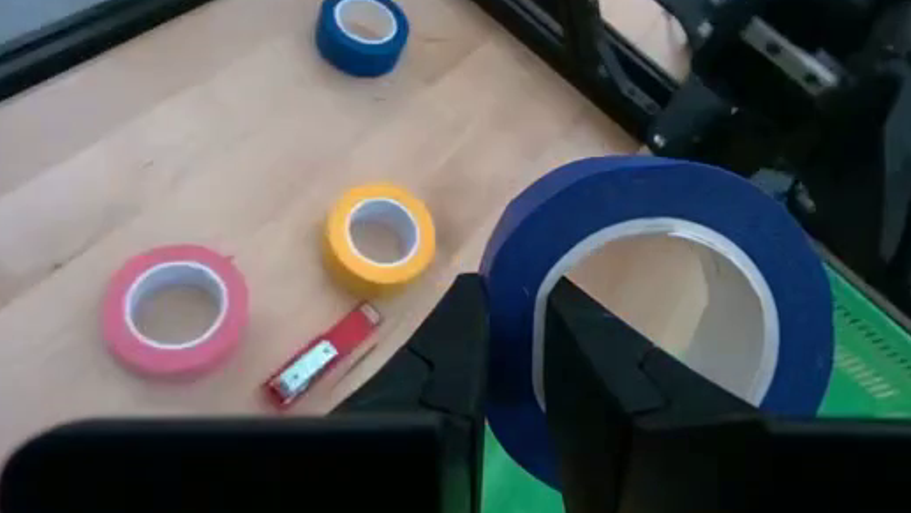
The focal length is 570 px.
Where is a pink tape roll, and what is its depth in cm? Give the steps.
Pixel: (168, 267)
Opposite edges: (175, 245), (175, 374)
Size in the image = 374 - 245 = 129 px
Actual size: about 6.0 cm
Depth = focal length * actual size / size in the image = 570 * 6.0 / 129 = 26.5 cm
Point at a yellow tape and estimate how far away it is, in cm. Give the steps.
Pixel: (376, 203)
Opposite edges: (337, 278), (416, 199)
Size in the image = sqrt((416 - 337)^2 + (278 - 199)^2) = 112 px
Actual size: about 6.3 cm
Depth = focal length * actual size / size in the image = 570 * 6.3 / 112 = 32.1 cm
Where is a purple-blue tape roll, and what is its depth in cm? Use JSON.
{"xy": [617, 196], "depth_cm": 10.2}
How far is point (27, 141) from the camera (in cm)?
29.2
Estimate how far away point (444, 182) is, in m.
0.378
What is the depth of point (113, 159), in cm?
30.4
